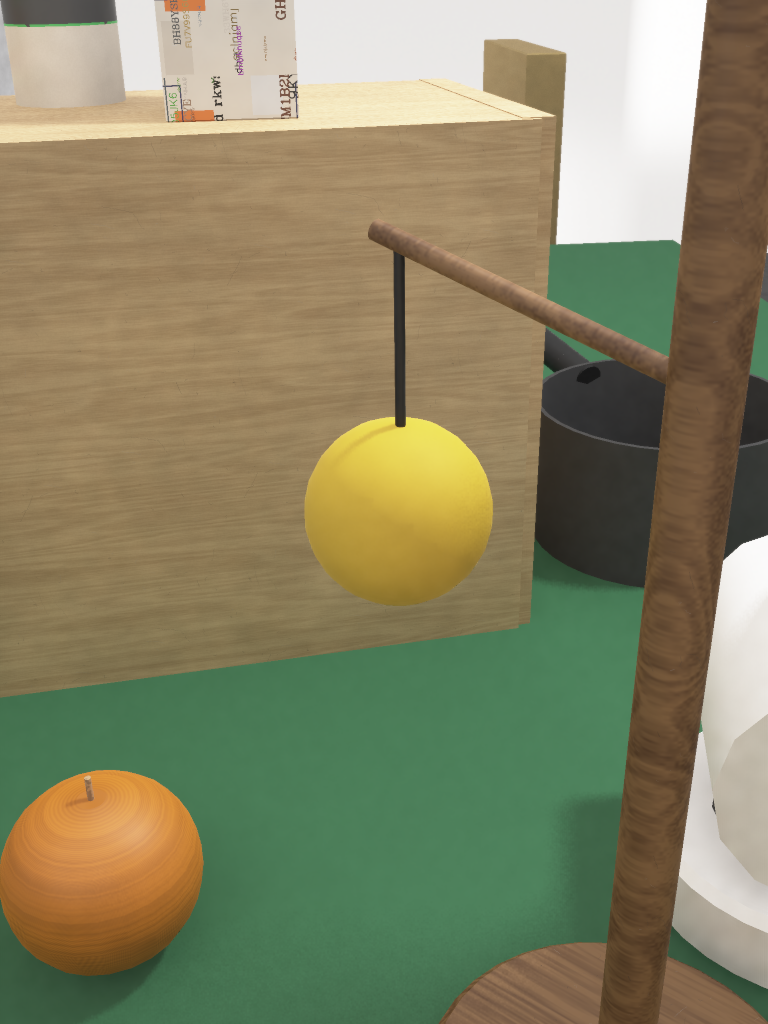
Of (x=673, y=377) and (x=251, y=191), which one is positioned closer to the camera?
(x=673, y=377)

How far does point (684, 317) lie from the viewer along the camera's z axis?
0.795ft

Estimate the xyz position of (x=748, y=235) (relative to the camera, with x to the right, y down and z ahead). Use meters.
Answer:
(0.076, -0.058, 0.230)

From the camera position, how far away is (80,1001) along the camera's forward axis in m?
0.418

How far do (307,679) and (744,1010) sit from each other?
0.935 feet

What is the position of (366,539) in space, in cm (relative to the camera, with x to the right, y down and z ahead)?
(-0.5, 0.8, 30.5)

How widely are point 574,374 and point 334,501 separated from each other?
1.639 ft

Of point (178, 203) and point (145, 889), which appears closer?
point (145, 889)

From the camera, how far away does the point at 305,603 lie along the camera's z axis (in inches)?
23.97

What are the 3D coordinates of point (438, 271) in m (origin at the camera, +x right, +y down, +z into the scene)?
(0.014, -0.063, 0.286)

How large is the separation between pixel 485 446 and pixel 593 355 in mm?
538

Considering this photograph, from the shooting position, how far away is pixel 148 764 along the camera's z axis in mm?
542

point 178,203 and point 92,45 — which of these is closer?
point 178,203

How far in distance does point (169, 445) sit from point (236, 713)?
5.71 inches

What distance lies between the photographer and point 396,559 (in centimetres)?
30.6

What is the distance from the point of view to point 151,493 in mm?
561

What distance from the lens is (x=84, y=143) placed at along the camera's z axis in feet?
1.581

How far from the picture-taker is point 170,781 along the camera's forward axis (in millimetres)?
530

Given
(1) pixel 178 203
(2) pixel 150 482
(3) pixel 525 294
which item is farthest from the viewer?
(2) pixel 150 482

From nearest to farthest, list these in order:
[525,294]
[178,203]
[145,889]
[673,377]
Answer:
[673,377] < [525,294] < [145,889] < [178,203]

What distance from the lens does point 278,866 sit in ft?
1.572

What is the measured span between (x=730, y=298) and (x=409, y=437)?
104 millimetres

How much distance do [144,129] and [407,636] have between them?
1.001ft
